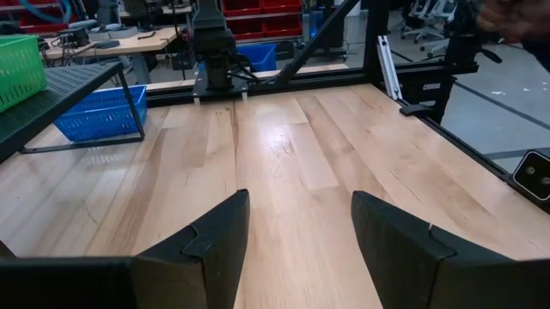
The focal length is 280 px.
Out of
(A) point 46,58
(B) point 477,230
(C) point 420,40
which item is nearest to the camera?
(B) point 477,230

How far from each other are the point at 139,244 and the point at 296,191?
0.625ft

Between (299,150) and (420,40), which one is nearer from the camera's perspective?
(299,150)

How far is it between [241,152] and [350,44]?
3.734 metres

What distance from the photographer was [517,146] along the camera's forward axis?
6.253 ft

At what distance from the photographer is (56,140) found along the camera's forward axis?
0.523 meters

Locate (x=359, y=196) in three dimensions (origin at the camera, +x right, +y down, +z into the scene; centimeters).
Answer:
(2.9, 1.4, 9.9)

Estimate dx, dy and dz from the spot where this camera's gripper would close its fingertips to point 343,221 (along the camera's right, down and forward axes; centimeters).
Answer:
(6.3, 5.2, 20.0)

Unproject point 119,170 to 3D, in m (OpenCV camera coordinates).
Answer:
(-0.241, 0.020, 0.424)

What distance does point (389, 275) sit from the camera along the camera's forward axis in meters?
0.078

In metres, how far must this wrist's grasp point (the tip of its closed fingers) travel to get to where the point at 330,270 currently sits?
0.178

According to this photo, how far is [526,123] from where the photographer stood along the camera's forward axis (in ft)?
7.085

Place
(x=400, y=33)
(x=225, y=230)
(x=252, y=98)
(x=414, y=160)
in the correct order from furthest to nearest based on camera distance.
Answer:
(x=400, y=33) → (x=252, y=98) → (x=414, y=160) → (x=225, y=230)

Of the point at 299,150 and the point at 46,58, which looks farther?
the point at 46,58

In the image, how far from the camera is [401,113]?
1.730 ft

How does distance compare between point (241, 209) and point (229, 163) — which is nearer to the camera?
point (241, 209)

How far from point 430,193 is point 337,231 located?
0.442 ft

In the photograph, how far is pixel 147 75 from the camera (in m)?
2.003

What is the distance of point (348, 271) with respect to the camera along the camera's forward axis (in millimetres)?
258

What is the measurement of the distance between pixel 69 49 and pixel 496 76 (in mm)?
3904

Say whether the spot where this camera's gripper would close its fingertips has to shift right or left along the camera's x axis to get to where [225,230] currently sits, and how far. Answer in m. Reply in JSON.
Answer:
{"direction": "left", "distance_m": 0.024}

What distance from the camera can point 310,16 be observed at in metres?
3.636

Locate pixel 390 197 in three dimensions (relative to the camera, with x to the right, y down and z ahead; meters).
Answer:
(0.137, 0.049, 0.335)

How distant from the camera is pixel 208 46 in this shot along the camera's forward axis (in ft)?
1.877

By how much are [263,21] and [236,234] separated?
4.023 m

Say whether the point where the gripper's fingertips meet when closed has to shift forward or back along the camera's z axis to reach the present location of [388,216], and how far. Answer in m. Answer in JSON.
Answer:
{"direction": "back", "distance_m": 0.029}

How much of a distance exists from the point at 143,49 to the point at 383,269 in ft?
5.988
